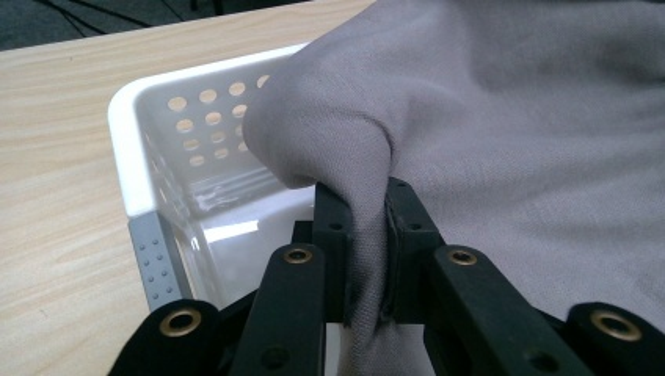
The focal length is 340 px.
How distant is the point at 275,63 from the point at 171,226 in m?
0.095

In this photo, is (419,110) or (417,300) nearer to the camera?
(417,300)

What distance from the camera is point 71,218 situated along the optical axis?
20.0 cm

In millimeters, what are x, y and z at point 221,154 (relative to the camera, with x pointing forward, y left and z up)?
(208, 68, 21)

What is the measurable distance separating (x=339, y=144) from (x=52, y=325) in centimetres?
18.6

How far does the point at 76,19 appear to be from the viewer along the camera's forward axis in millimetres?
1171

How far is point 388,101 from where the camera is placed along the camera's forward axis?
0.327ft

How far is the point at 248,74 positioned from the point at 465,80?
0.103 metres

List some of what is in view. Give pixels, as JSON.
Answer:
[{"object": "grey cloth", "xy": [471, 118]}]

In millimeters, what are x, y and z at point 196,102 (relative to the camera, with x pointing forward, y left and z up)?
(170, 68, 43)

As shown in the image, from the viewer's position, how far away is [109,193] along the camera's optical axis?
211 mm

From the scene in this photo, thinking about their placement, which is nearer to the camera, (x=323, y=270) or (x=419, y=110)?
(x=323, y=270)

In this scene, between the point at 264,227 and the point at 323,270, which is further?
the point at 264,227

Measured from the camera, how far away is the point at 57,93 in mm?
241

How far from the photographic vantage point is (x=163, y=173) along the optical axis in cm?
16.6

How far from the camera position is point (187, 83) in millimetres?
159

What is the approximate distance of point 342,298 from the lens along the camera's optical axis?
80mm

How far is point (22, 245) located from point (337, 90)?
20.7 centimetres
